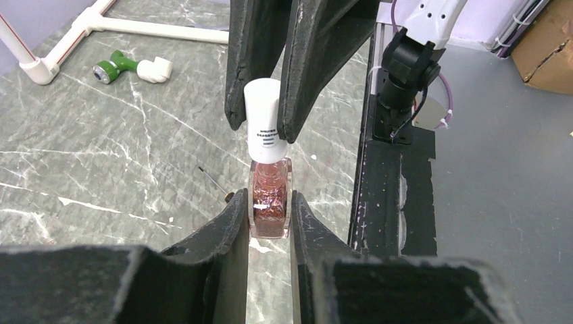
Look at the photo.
Query: Next: the point at 216,241 or the point at 415,217, which is closer to the camera? Answer in a sentence.
Result: That would be the point at 216,241.
Query: Estimate depth: the point at 354,106. No need to be exact. Tell me briefly.
Result: About 57 centimetres from the camera.
Query: depth from camera for the point at 530,145
No need to be exact. Answer in a sentence.
Result: That's 53 centimetres.
Query: nearer the camera? the point at 117,117 or the point at 526,248
Tell me briefly.
Result: The point at 526,248, by the look of it.
Query: Please tell me the depth of the point at 130,106 as seen from the camera. No need to be exact. Tell me briefly.
Result: 54 centimetres or so.
